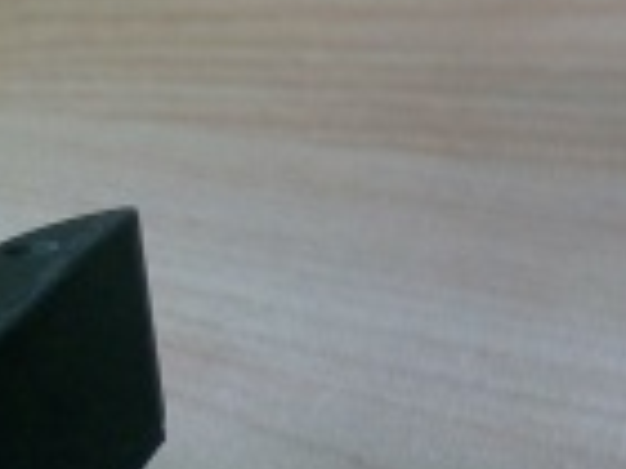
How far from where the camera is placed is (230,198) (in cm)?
14.4

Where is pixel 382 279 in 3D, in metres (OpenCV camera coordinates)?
(0.010, 0.006, 0.130)

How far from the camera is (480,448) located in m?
0.115

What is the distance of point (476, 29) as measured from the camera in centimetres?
14.8

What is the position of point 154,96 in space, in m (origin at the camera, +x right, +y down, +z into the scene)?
(-0.023, -0.021, 0.158)

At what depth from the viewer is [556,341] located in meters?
0.119

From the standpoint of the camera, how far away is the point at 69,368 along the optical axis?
3.23 inches

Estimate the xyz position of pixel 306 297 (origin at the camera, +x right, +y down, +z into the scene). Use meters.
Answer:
(0.000, 0.008, 0.132)

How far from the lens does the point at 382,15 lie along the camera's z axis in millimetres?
154

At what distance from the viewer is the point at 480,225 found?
130mm

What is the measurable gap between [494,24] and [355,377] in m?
0.059

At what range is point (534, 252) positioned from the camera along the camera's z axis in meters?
0.126

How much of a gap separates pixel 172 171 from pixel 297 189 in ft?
0.064

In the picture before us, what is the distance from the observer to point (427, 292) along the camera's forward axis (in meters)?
0.127

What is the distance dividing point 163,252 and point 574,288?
57 mm

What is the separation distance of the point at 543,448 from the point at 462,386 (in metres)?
0.013

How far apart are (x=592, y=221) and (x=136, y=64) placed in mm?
78
